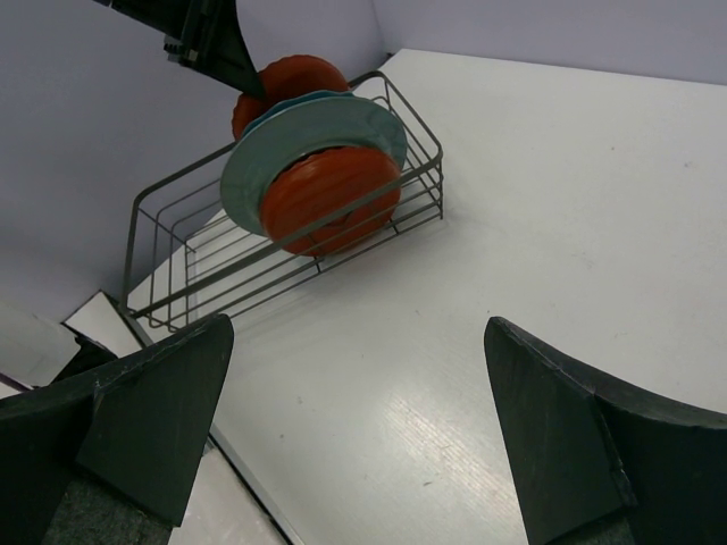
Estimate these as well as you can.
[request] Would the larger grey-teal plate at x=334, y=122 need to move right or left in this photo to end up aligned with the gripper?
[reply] Right.
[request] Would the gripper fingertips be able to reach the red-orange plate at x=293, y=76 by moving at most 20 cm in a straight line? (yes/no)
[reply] No.
